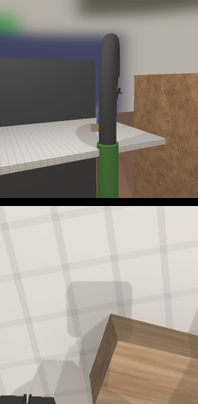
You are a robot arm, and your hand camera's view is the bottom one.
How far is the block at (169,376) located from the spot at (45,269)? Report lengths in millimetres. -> 84 millimetres
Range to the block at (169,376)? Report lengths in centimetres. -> 20.2 centimetres
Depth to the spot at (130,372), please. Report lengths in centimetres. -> 20.0 centimetres
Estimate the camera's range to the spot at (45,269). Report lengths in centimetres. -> 21.1 centimetres
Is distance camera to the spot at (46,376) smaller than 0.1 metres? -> no
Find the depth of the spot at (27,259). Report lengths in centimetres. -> 20.8 centimetres
